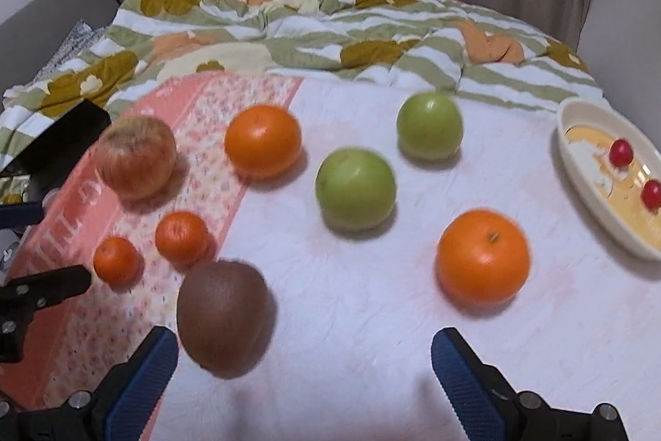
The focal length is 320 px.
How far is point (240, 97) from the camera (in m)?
0.309
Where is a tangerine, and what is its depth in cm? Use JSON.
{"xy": [264, 137], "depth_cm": 21.0}
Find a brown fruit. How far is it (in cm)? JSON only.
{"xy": [223, 298], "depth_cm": 15.8}
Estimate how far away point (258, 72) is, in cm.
65.3
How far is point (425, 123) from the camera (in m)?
0.206
